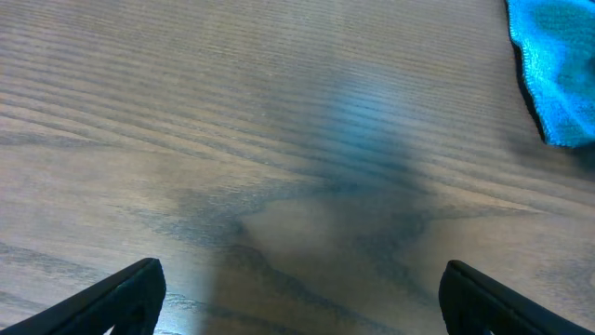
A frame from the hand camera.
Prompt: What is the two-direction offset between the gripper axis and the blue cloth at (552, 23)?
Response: right by 19.1 cm, then up by 7.1 cm

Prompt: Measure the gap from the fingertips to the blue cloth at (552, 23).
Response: 27.3 cm

